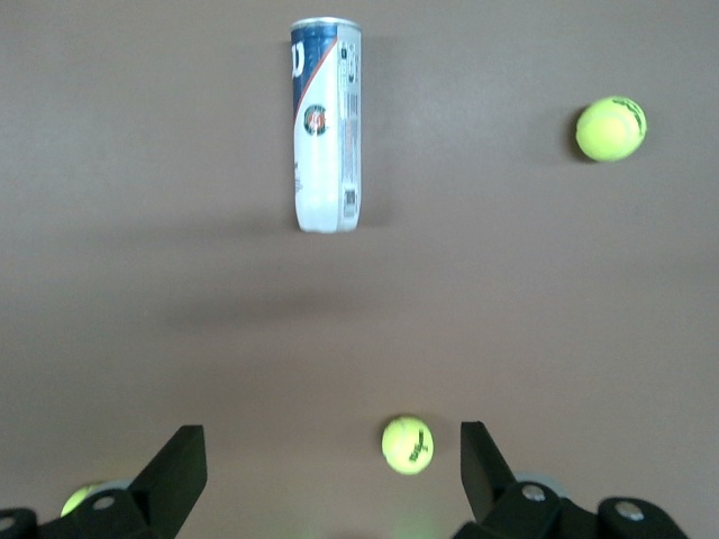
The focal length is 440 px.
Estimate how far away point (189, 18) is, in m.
0.479
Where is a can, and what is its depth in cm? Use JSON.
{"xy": [326, 42], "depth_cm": 42.4}
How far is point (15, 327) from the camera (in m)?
0.577
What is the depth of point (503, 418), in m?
0.601
